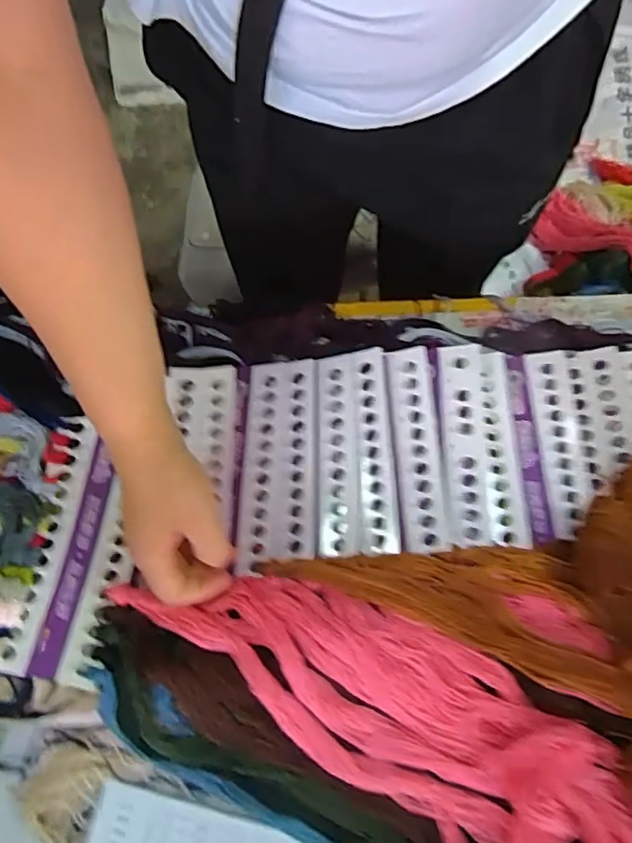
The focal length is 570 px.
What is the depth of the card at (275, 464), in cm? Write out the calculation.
Edges: (276, 363), (276, 558)
True size ~ 15.6 cm
Apparent size = 558 - 363 = 195 px
Depth = focal length * true size / apparent size = 570 * 15.6 / 195 = 45.6 cm
